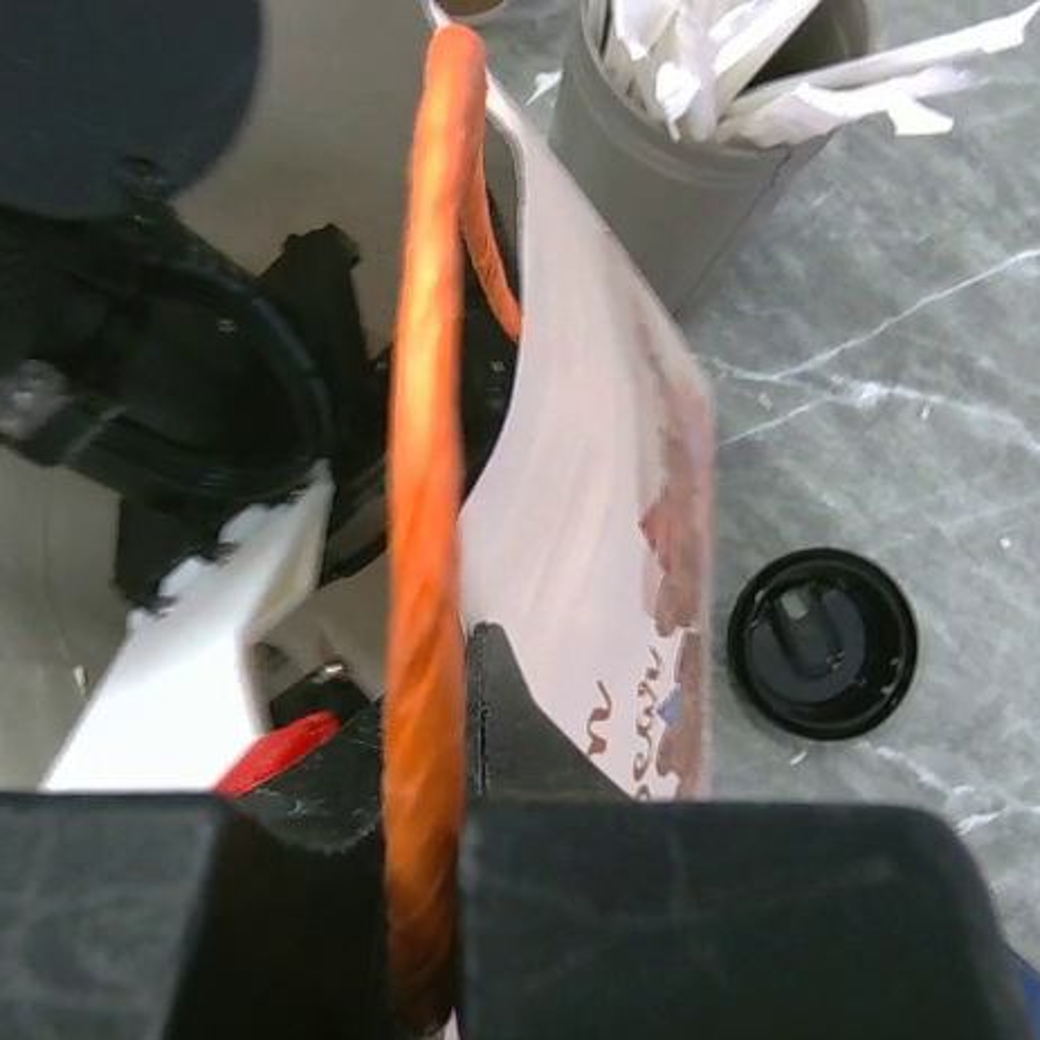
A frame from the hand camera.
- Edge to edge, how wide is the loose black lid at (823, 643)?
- Roughly 3.6 inches.
